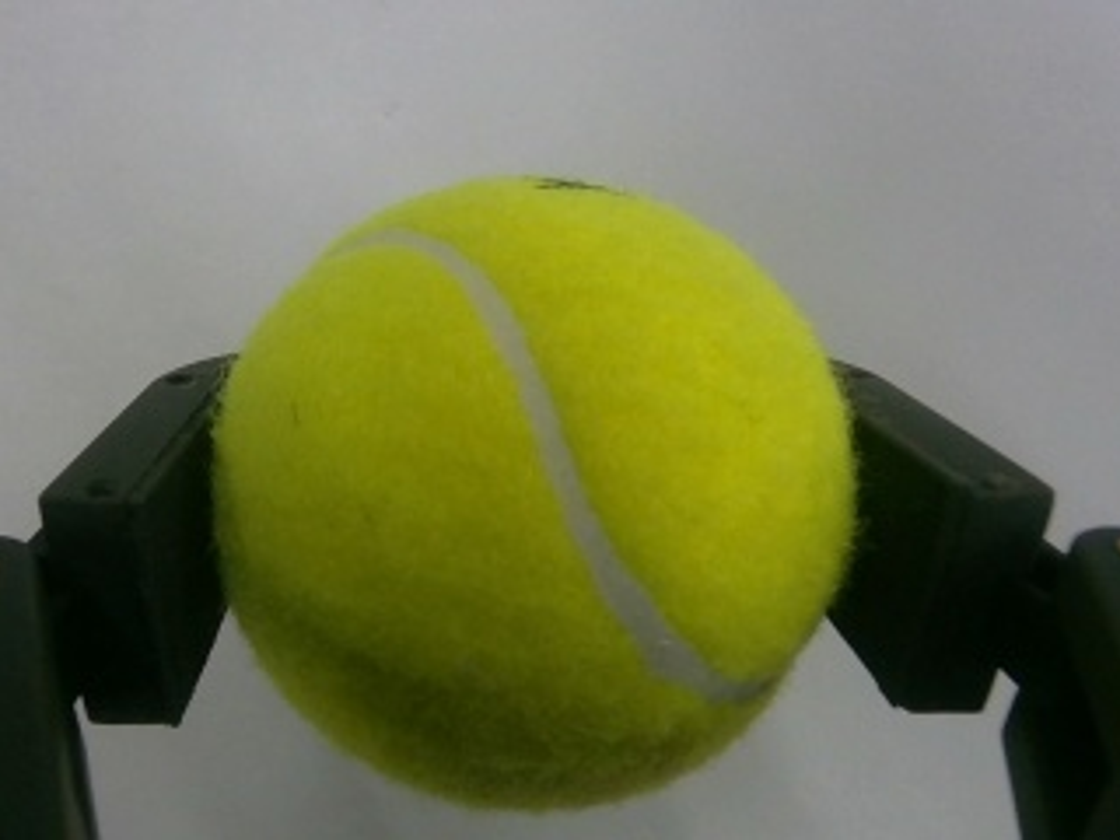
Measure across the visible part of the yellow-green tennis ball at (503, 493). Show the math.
Actual size ~ 6.5 cm
Edges: (215, 493), (852, 493)
Size in the image = 852 - 215 = 637 px
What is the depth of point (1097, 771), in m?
0.061
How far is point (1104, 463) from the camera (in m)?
0.159
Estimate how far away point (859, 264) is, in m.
0.165
